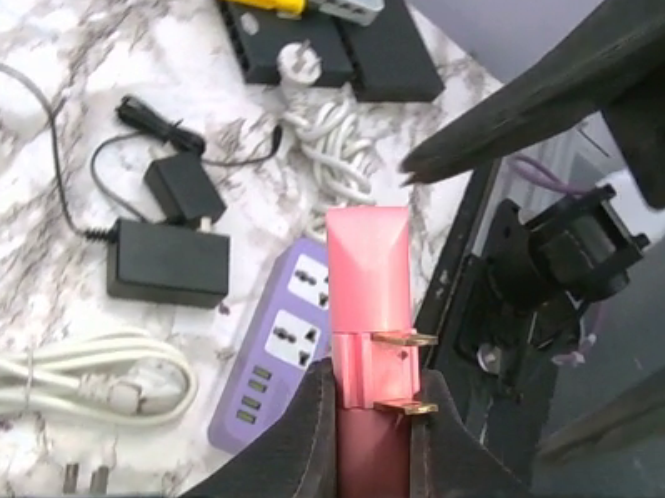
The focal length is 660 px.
Seen from the reverse side of a transparent slide of this photo, which side of the black plug at column 180, row 184 is the pink plug at column 377, row 342 on: right or left?
Left.
Is the claim 'the black plug at column 180, row 184 is not on the right side of the photo' correct?
Yes.
Does the black plug at column 180, row 184 fall short of being as far from the camera as the pink plug at column 377, row 342?
No.
